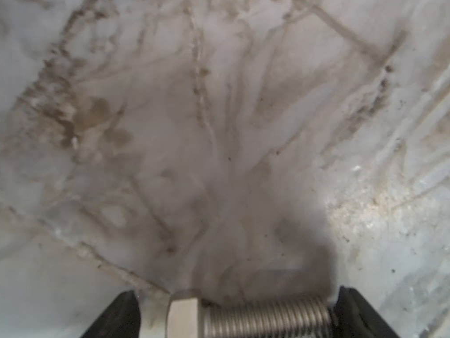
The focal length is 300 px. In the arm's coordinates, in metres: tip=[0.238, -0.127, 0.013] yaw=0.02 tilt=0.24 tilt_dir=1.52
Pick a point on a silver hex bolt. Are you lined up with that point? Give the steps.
Silver hex bolt: at (248, 324)
Where the gripper would land: (238, 312)
Gap right in the picture ≈ 0.003 m
Gap up in the picture ≈ -0.002 m
Picture right, in the arm's axes = (cos(yaw), sin(yaw)) = (cos(0.02), sin(0.02)) = (1.000, 0.020)
Picture up, in the arm's axes = (-sin(yaw), cos(yaw)) = (-0.020, 1.000)
Move = gap right · picture right + gap up · picture up = 0.003 · (1.000, 0.020) + (-0.002) · (-0.020, 1.000) = (0.003, -0.002) m
Goal = tip + move = (0.238, -0.127) + (0.003, -0.002) = (0.241, -0.129) m
Distance to move = √(0.003² + (-0.002)²) = 0.004 m
Lined up (within 0.02 m)? 0.004 < 0.02, so yes
